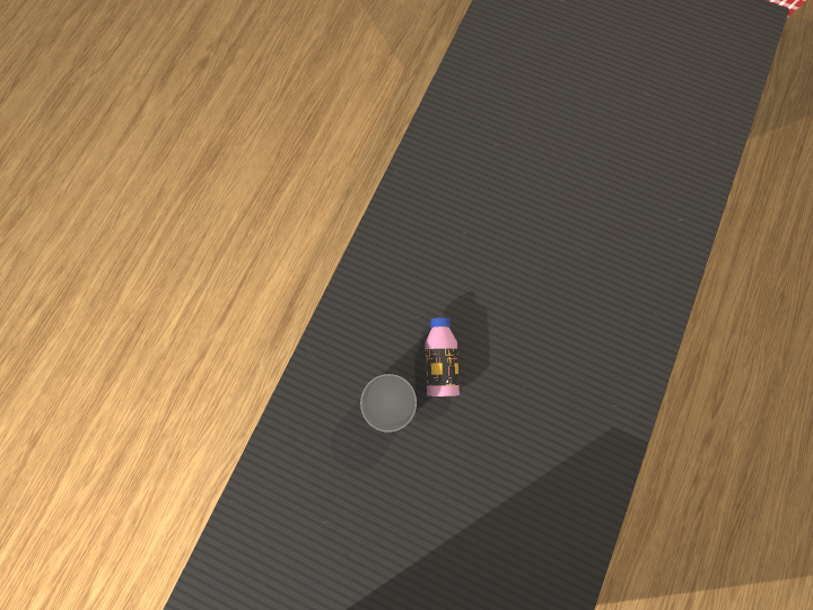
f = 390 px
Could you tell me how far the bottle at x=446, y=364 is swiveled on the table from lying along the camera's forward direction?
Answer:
approx. 1°
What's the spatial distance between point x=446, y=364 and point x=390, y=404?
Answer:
approx. 0.113 meters
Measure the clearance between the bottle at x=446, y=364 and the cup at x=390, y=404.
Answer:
approx. 0.017 meters
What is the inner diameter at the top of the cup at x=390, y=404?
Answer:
approx. 0.074 meters
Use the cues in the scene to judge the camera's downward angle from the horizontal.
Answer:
approx. 79°
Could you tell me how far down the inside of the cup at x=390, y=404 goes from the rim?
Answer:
approx. 0.073 meters
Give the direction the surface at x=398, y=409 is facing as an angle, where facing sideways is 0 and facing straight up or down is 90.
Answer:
approx. 90°
